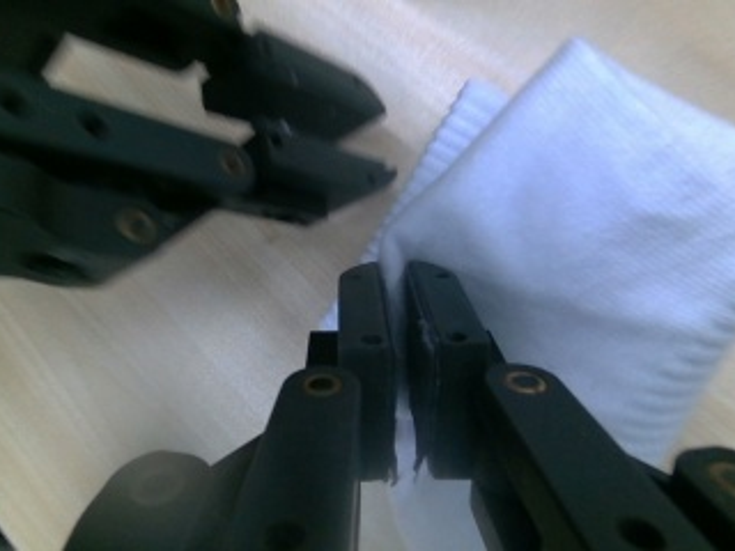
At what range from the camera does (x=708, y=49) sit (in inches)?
4.76

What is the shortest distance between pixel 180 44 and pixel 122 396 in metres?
0.12

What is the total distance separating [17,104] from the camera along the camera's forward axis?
0.07 metres

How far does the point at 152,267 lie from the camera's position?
0.520 feet

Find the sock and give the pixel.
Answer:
(602,230)

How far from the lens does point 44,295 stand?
0.553 feet

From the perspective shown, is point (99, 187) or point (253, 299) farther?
point (253, 299)

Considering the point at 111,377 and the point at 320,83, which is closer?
the point at 320,83

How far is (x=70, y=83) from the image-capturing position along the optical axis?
164 mm

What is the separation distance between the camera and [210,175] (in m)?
0.08

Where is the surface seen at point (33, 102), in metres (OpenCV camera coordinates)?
(-0.046, -0.024, 0.066)

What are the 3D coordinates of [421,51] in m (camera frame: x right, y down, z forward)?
(0.015, -0.061, 0.136)

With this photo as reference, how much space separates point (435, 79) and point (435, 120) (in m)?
0.01

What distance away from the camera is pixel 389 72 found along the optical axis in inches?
5.45

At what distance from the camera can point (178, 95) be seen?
154 millimetres

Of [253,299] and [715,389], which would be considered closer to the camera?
[715,389]

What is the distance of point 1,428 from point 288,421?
0.17m

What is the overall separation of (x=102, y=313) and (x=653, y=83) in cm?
17.4
